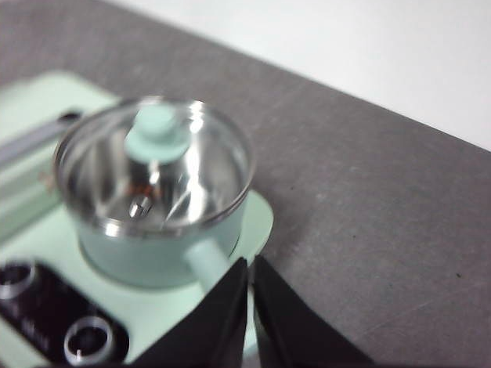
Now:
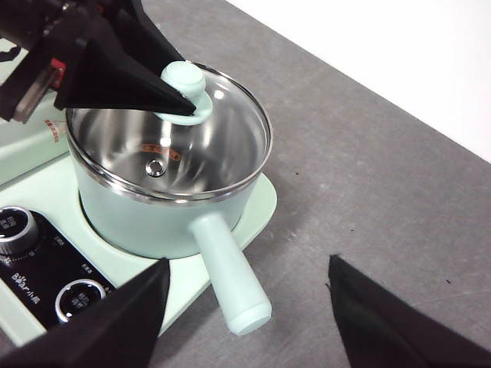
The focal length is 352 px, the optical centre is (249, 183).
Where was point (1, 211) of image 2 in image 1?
[4, 264]
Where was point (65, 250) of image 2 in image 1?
[69, 293]
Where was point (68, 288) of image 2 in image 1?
[75, 329]
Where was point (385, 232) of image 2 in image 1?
[388, 234]
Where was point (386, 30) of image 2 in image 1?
[359, 38]
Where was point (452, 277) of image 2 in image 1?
[461, 270]
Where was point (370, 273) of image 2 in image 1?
[378, 277]
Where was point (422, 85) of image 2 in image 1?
[403, 85]
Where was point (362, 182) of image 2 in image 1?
[358, 187]
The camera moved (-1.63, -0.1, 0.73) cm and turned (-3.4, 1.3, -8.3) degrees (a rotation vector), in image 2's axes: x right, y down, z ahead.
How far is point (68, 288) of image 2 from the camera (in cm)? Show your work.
Same point in image 1: (75, 329)
Lens distortion: small
With the camera's turn undone = (75, 329) rotated by (3.4, -1.3, 8.3) degrees = (51, 280)
Shift in x = 51 - 68 = -17 px
Pixels from centre = 51 - 249 = -198 px
Depth = (focal length * move right - pixels from centre * move ahead) / shift = (352 * (-1.63) - (-198) * 0.73) / (-17) = (-573.76 - (-144.54)) / (-17) = -429.22 / (-17) = 25.2 cm
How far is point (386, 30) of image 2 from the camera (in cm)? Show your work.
Same point in image 1: (359, 38)
Lens distortion: small
With the camera's turn undone = (359, 38) rotated by (3.4, -1.3, 8.3) degrees = (375, 32)
Shift in x = 375 - 386 = -11 px
Pixels from centre = 375 - 249 = 126 px
Depth = (focal length * move right - pixels from centre * move ahead) / shift = (352 * (-1.63) - 126 * 0.73) / (-11) = (-573.76 - 91.98) / (-11) = -665.74 / (-11) = 60.5 cm
